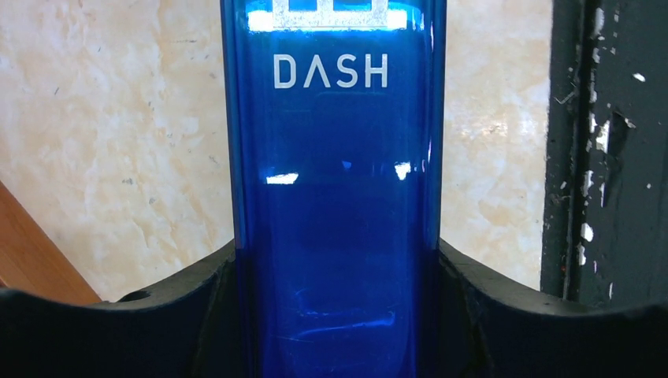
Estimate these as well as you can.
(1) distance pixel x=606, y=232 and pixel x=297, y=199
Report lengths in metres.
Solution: Looks like 0.219 metres.
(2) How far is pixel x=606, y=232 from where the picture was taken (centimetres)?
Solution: It's about 21.3 centimetres away.
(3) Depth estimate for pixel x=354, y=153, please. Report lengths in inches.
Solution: Depth: 3.5 inches.
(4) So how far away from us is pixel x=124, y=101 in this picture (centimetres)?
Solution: Estimated at 26.2 centimetres.
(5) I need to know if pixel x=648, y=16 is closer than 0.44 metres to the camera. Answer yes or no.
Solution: yes
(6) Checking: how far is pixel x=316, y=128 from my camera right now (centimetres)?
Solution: Looks like 8.9 centimetres.
